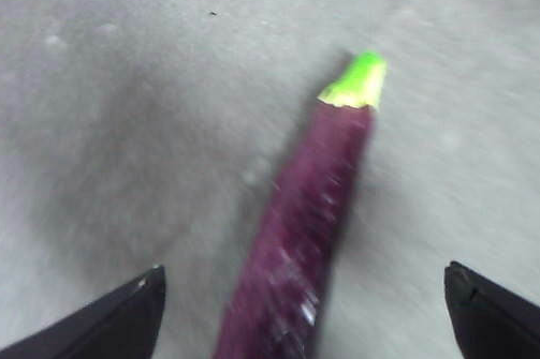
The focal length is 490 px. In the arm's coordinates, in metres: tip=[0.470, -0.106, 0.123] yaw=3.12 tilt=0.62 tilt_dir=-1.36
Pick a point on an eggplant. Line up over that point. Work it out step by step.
Eggplant: pixel (298, 257)
Spot straight below the gripper: (343, 289)
Error right in the picture ~ -0.015 m
Error up in the picture ~ 0.013 m
Picture right, in the arm's axes = (cos(yaw), sin(yaw)) = (cos(3.12), sin(3.12)) = (-1.000, 0.022)
Picture up, in the arm's axes = (-sin(yaw), cos(yaw)) = (-0.022, -1.000)
Move = error right * picture right + error up * picture up = -0.015 * (-1.000, 0.022) + 0.013 * (-0.022, -1.000) = (0.015, -0.013) m
Goal = tip + move = (0.470, -0.106) + (0.015, -0.013) = (0.485, -0.119) m
Distance to move = sqrt(0.015**2 + (-0.013)**2) = 0.01985 m
Lined up before the move (within 0.02 m)? 0.01985 < 0.02, so yes
